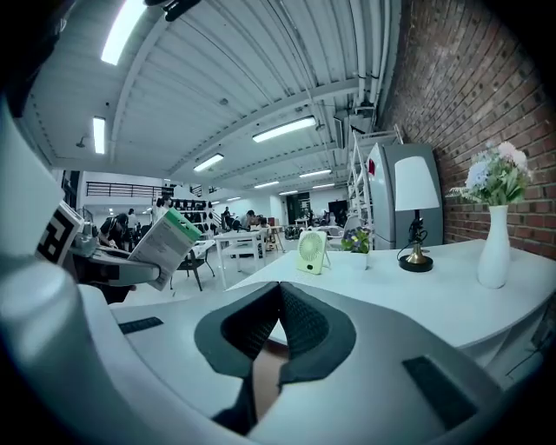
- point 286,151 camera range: 3.66 m
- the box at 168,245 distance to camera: 0.17 m
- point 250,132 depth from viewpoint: 2.59 m
